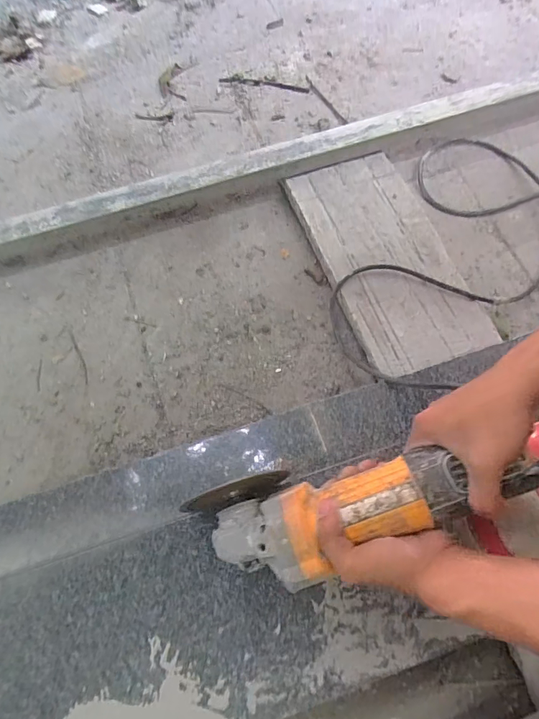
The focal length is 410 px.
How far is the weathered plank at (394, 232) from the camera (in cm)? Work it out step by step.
Edges: (342, 163), (441, 363)
Physical size: about 29.2 cm
Size in the image = sqrt((441 - 342)^2 + (363 - 163)^2) = 223 px
Depth = focal length * physical size / size in the image = 410 * 29.2 / 223 = 53.7 cm
